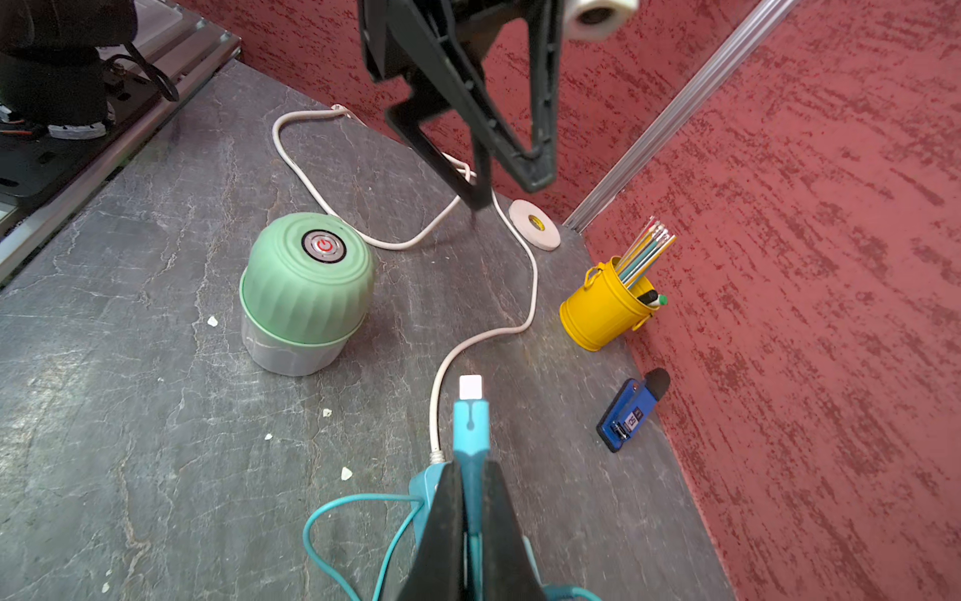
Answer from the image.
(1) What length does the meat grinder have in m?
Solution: 0.125 metres
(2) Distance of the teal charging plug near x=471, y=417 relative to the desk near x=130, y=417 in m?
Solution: 0.257 metres
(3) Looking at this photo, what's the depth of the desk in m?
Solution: 0.218 metres
